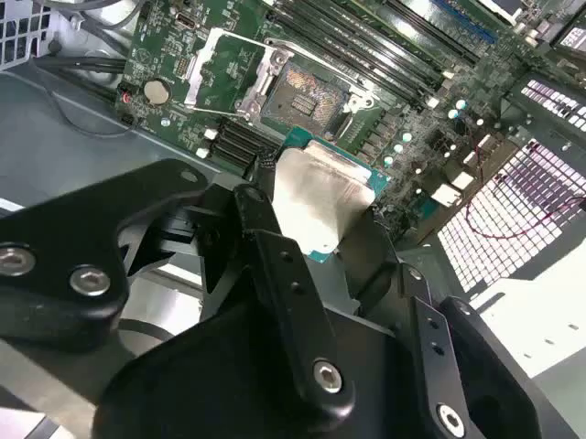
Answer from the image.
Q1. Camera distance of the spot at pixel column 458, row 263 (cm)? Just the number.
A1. 30.0

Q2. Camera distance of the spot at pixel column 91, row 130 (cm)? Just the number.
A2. 29.2

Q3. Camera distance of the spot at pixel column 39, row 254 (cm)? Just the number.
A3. 6.1

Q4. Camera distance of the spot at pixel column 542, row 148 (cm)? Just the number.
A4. 27.0

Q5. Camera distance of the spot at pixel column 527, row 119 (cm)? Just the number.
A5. 28.7

